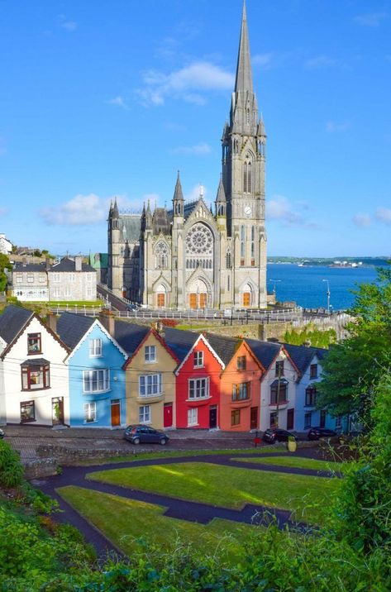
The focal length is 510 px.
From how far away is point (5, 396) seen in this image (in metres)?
34.4

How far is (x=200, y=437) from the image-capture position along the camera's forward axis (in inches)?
1507

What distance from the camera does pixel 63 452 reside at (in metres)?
27.6

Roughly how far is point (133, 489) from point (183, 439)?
1317cm

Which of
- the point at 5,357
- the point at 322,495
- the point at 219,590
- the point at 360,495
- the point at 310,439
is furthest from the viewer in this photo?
the point at 310,439

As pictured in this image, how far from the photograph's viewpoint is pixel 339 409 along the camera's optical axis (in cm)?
3212

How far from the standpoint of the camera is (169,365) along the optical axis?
40156 mm

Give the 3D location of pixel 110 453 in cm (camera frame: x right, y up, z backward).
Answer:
(-492, -910, -2947)

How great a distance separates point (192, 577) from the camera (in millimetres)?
8164

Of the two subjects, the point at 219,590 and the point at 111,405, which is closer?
the point at 219,590

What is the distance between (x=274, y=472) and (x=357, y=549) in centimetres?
1739

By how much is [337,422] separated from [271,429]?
9972 mm

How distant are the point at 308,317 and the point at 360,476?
69063 mm

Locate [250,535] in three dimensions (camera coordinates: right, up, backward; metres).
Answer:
(0.97, -4.24, -9.05)

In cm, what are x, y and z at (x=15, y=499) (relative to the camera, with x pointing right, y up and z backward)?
(-686, -775, -1941)

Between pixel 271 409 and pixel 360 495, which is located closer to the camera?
pixel 360 495

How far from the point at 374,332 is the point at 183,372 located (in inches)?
605

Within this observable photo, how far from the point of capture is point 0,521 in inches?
523

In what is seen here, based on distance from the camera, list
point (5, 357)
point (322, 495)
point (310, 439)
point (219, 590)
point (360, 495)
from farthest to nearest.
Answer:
point (310, 439), point (5, 357), point (322, 495), point (360, 495), point (219, 590)

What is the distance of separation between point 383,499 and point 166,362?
3092 centimetres

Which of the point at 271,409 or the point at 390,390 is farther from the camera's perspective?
the point at 271,409

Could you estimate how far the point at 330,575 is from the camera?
7918 mm

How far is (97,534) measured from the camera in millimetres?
19375
